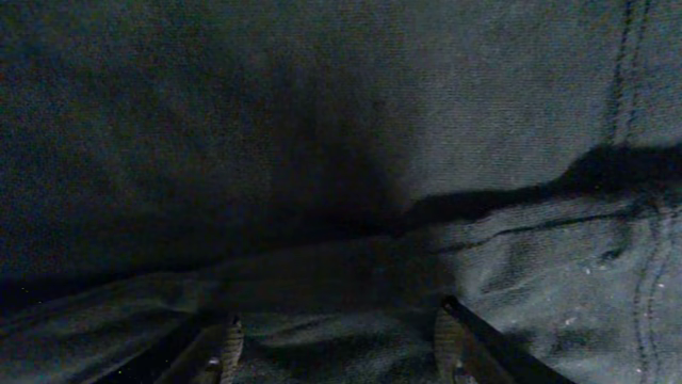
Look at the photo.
Lining the jaws up with the cloth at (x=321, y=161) requires a translation of 0 cm to the left and 4 cm up.
Ignoring sideways offset, the cloth is ahead of the fingertips along the gripper's axis by 1 cm.
